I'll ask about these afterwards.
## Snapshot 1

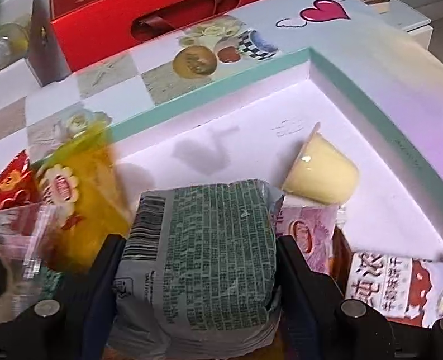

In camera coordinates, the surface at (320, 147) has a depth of 0.179 m.
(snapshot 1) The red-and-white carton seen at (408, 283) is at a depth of 0.140 m.
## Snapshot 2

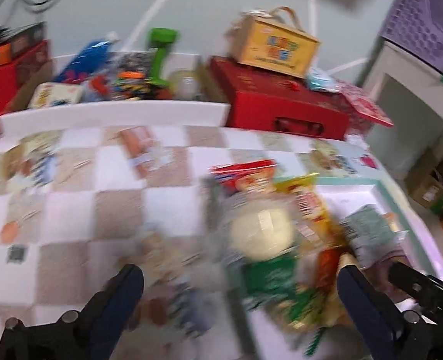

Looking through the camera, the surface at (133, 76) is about 0.477 m away.
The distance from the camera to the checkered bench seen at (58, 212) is 0.214 m.
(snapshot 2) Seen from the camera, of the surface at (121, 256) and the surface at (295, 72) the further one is the surface at (295, 72).
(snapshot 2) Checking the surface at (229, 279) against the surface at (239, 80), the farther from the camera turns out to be the surface at (239, 80).
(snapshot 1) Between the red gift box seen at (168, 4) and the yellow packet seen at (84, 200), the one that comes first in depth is the yellow packet.
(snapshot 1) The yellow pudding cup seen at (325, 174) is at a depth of 0.178 m.
